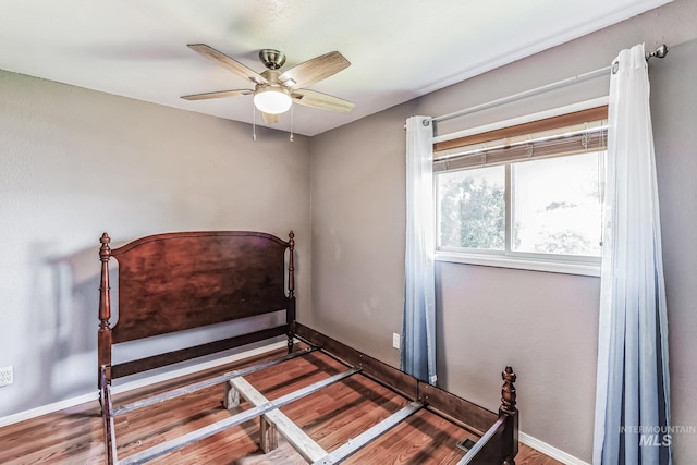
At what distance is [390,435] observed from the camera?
2092 millimetres

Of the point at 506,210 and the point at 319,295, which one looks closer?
the point at 506,210

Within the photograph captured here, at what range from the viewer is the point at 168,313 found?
260 cm

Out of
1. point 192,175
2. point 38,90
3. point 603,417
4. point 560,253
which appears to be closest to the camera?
point 603,417

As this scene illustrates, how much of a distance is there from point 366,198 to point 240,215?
123cm

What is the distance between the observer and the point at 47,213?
2297 millimetres

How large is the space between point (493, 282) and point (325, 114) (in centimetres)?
199

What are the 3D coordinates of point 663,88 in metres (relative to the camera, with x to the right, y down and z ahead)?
(1.43, -0.65, 1.49)

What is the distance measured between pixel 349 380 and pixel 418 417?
68 cm

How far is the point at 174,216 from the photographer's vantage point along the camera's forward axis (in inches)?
111

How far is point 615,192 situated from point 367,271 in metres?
1.92

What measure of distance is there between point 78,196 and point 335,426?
2453 millimetres

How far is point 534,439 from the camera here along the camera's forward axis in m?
1.95

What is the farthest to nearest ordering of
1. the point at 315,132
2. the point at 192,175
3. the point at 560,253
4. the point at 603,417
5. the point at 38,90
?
the point at 315,132 → the point at 192,175 → the point at 38,90 → the point at 560,253 → the point at 603,417

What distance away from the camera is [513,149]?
2.05 metres

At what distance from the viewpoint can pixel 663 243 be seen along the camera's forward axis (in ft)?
4.93

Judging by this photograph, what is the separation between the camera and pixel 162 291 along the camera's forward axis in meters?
2.58

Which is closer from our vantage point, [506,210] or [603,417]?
[603,417]

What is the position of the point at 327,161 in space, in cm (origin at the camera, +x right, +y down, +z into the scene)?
(-22, -75, 346)

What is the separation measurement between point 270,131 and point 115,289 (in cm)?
197

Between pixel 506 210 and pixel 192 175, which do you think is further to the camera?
pixel 192 175

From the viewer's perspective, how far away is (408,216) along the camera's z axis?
8.03 feet

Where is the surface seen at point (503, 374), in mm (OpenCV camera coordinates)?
(746, 681, 1579)
